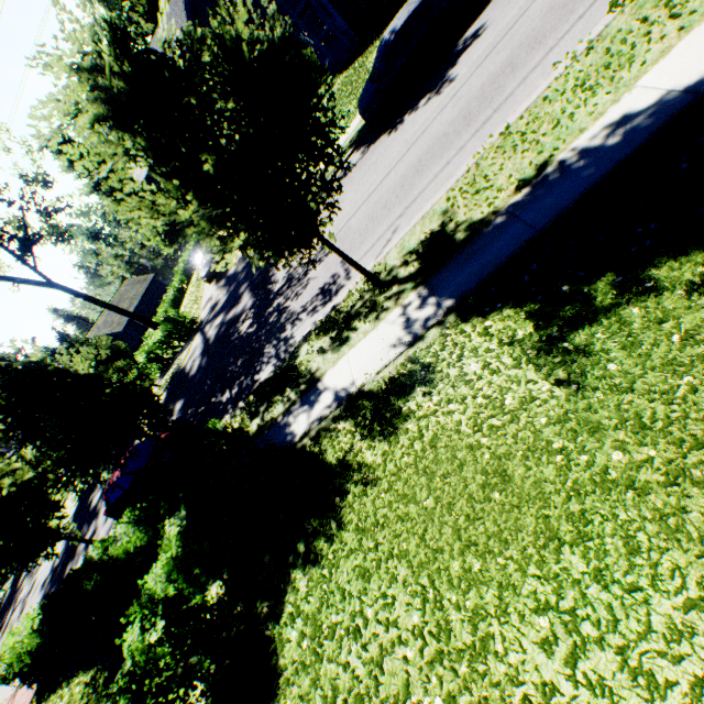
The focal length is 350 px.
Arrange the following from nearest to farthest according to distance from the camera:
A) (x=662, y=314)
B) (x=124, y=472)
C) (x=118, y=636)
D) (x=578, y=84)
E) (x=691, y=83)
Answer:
(x=662, y=314)
(x=691, y=83)
(x=578, y=84)
(x=118, y=636)
(x=124, y=472)

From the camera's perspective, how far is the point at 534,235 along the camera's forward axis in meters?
5.23

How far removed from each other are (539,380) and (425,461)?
1.72 m

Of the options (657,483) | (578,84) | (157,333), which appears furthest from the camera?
(157,333)

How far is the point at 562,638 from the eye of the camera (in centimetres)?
270

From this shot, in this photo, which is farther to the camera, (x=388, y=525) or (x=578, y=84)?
(x=578, y=84)

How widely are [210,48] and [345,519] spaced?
24.0ft

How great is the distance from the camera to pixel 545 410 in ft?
12.4

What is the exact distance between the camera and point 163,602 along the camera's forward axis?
5258 millimetres

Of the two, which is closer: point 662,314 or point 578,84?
point 662,314

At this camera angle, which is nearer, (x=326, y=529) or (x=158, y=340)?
(x=326, y=529)

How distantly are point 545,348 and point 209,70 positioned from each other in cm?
621

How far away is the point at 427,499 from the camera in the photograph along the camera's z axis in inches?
170

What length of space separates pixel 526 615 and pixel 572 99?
7497 mm

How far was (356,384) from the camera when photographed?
6.87m

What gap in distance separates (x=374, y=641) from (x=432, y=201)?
7.83 meters

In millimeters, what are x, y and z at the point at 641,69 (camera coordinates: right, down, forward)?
(4223, -4111, 5129)

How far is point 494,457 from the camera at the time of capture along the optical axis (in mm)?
3930

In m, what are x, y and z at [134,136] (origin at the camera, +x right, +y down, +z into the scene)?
(-3.06, -3.03, 4.96)

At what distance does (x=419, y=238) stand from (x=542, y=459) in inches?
213

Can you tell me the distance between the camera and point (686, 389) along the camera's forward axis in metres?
2.88

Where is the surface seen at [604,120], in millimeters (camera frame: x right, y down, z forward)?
(3751, -3441, 5230)

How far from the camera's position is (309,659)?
427 centimetres
